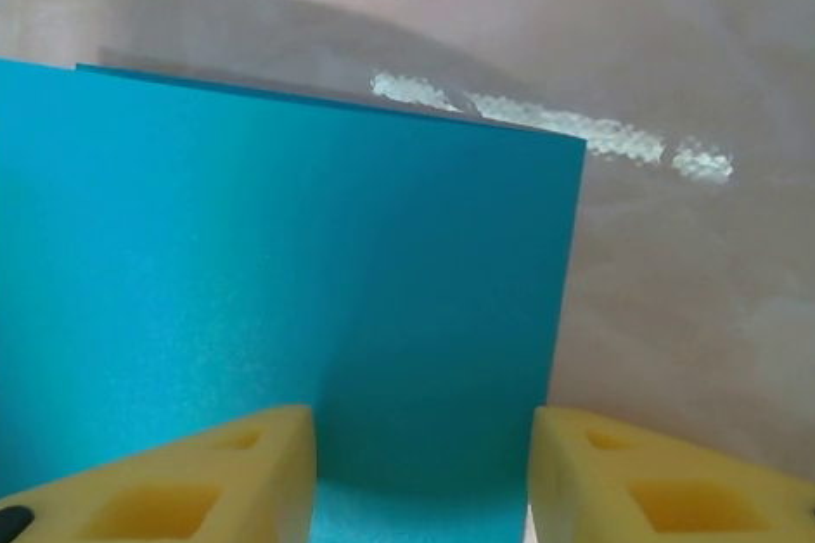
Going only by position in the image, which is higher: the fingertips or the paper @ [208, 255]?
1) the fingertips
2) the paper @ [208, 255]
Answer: 2
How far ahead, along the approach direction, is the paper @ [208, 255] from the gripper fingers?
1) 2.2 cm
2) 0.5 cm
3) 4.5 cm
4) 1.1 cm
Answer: 1
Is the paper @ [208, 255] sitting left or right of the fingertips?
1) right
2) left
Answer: 2
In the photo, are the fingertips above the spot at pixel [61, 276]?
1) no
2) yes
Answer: 1
